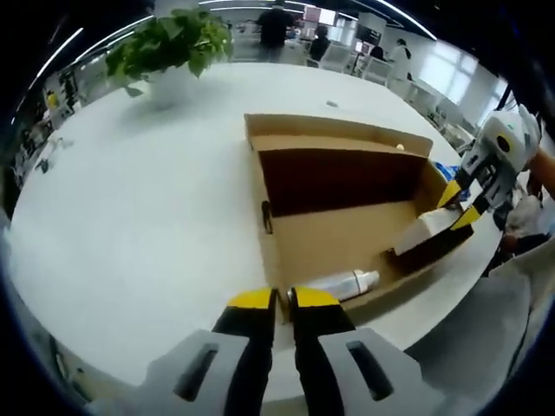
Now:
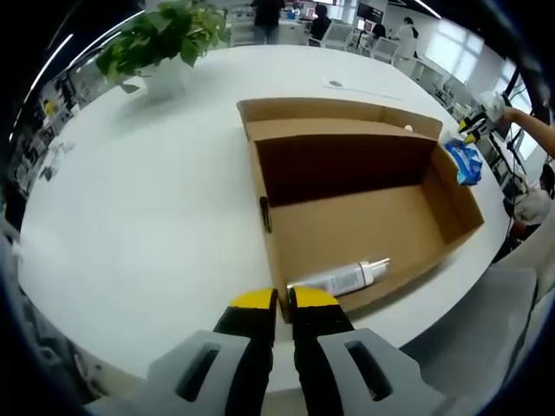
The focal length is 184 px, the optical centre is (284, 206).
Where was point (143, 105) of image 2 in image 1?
[147, 110]
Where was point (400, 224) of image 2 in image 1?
[392, 236]
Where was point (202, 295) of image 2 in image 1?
[198, 298]
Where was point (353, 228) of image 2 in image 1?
[348, 239]
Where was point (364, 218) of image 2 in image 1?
[359, 230]
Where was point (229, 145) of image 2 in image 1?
[230, 155]
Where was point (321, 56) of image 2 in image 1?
[319, 77]
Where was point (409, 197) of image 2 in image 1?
[403, 211]
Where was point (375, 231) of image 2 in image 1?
[368, 243]
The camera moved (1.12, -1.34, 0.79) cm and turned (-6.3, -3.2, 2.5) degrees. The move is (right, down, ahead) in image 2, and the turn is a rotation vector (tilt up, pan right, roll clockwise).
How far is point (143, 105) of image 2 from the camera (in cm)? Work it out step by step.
In image 1: (147, 110)
Lens distortion: too large to triangulate
Estimated depth ≈ 36.4 cm
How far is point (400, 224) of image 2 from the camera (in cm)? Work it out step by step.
In image 1: (392, 236)
Lens distortion: too large to triangulate
Estimated depth ≈ 22.7 cm
